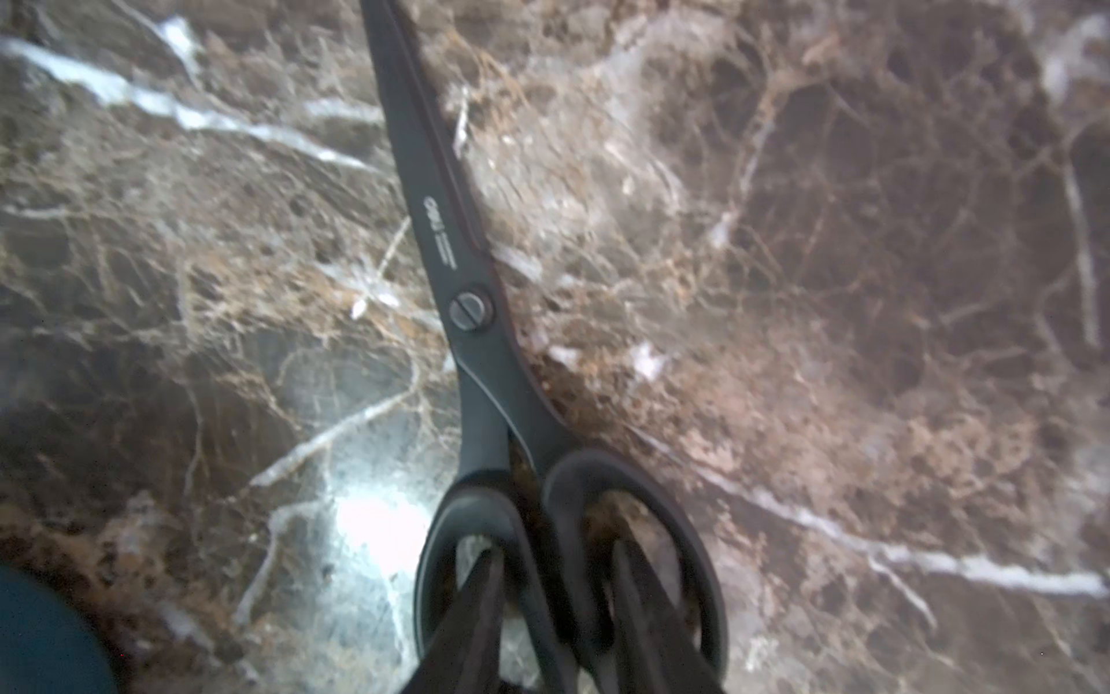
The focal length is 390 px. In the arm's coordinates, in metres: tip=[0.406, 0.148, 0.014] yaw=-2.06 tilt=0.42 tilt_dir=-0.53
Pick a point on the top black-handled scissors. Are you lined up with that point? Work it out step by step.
Top black-handled scissors: at (561, 598)
Going straight down, the gripper lands at: (552, 569)
Error right in the picture ~ 0.002 m
Error up in the picture ~ -0.006 m
Picture right, in the arm's axes = (cos(yaw), sin(yaw)) = (cos(-2.06), sin(-2.06)) = (-0.470, -0.883)
Picture up, in the arm's axes = (-sin(yaw), cos(yaw)) = (0.883, -0.470)
Move = error right * picture right + error up * picture up = 0.002 * (-0.470, -0.883) + (-0.006) * (0.883, -0.470) = (-0.006, 0.001) m
New position = tip + move = (0.406, 0.148) + (-0.006, 0.001) = (0.400, 0.149) m
Distance to move = sqrt((-0.006)**2 + 0.001**2) = 0.006 m
Lined up (within 0.02 m)? 0.006 < 0.02, so yes
